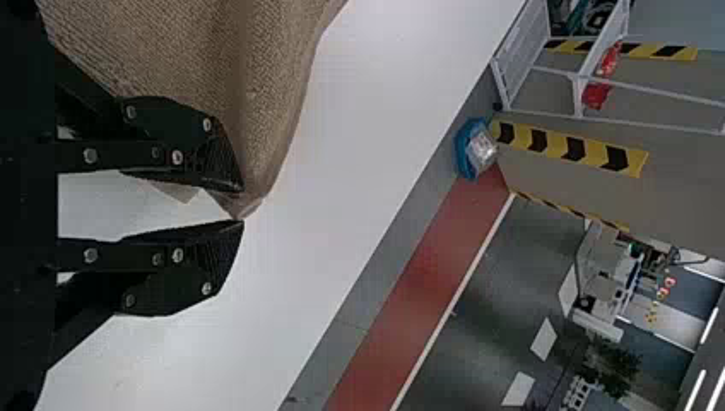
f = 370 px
Camera-to-pixel <524, 124> range, in m? Just the number.
2.0

is pixel <530, 305> further away than 10 m from cam
No.

how far away is pixel <664, 358> from the camera in this shot
I need it in m. Just the number.
11.1

How far does the camera sit from pixel <561, 242>, in m? Just the number.
4.7

Is pixel <368, 192> nearer than 0.2 m to the camera or not?
No.

Is the distance from the camera to pixel <447, 142> greater than the distance to pixel <503, 211>?
No.

Measure the straight-line distance from pixel <561, 242> to pixel <664, 358>. I need it in m. Just the number.
9.9

